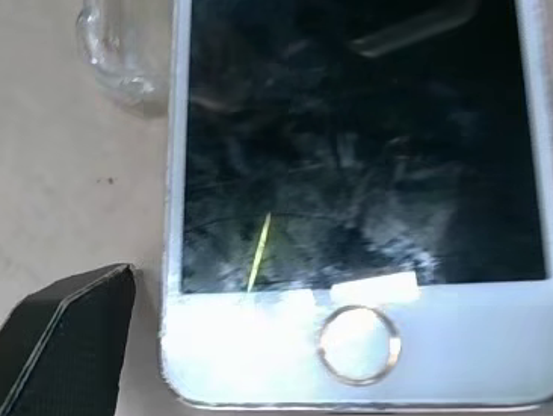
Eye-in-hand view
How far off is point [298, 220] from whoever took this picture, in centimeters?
around 8.6 cm
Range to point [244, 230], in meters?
around 0.088 m
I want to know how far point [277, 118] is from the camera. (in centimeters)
around 8.7 cm
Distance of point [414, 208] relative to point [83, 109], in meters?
around 0.065 m
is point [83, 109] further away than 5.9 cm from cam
yes
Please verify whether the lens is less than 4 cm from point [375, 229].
no
